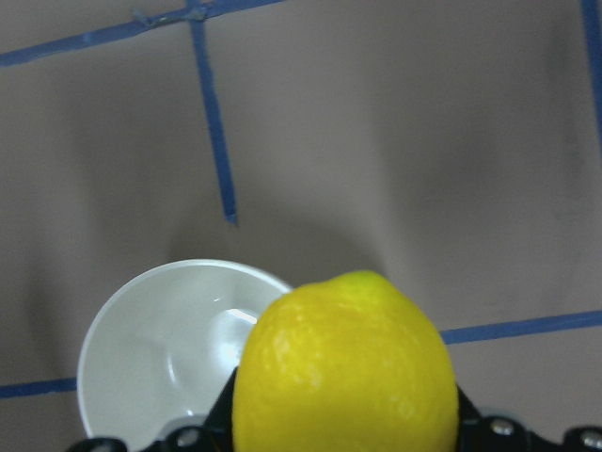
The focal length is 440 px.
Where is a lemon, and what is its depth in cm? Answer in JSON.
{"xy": [345, 371], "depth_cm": 13.3}
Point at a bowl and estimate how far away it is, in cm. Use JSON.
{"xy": [162, 348], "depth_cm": 28.5}
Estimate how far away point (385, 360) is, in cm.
13.5
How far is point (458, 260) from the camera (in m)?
0.278
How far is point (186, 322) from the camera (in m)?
0.286
